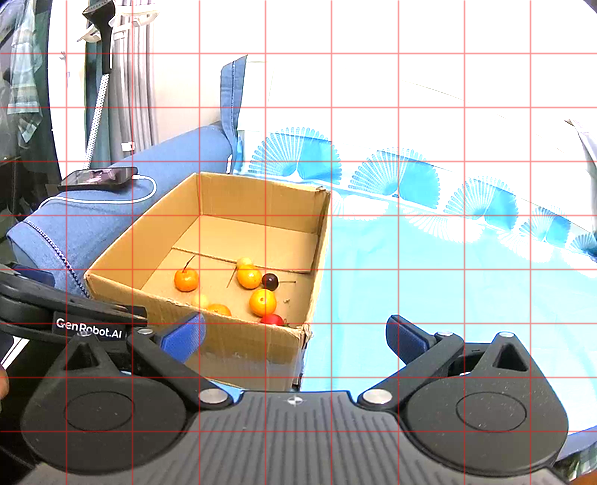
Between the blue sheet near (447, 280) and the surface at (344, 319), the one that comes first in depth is the surface at (344, 319).
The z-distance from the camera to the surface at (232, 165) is 78 cm.
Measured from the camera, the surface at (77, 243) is 31 cm away.
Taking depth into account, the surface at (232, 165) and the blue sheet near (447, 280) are 65 cm apart.
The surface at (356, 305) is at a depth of 46 cm.
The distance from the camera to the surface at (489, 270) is 55 cm.
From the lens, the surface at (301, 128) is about 73 cm away.
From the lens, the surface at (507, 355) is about 7 cm away.
